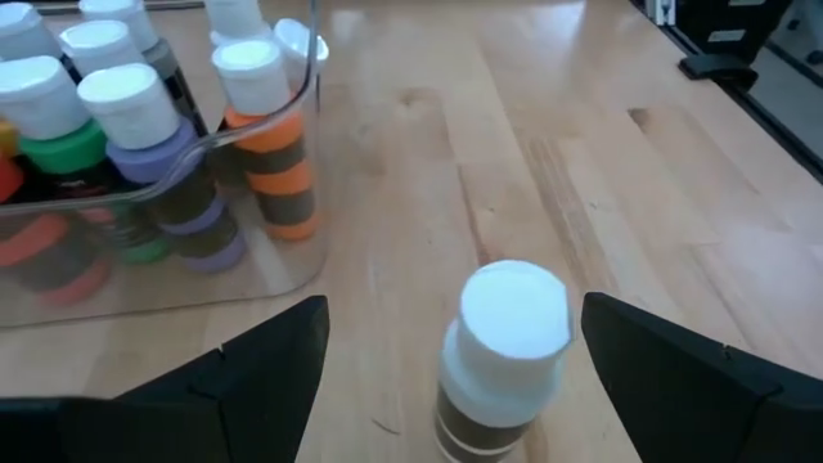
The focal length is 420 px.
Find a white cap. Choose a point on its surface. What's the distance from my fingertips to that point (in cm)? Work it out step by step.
Where the fingertips would meet: at (453, 309), depth ≈ 11.0 cm
White cap: at (124, 95), depth ≈ 14.9 cm
Ahead = object depth - fingertip depth = 14.9 - 11.0 = 3.9 cm
Right of the fingertips ≈ -11.5 cm
Down from the fingertips ≈ -7.0 cm
Straight-line distance = √(ahead² + right² + down²) = √(3.9² + (-11.5)² + (-7.0)²) = 14.0 cm
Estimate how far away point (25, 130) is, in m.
0.167
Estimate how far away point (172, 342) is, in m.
0.198
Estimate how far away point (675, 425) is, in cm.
7.4
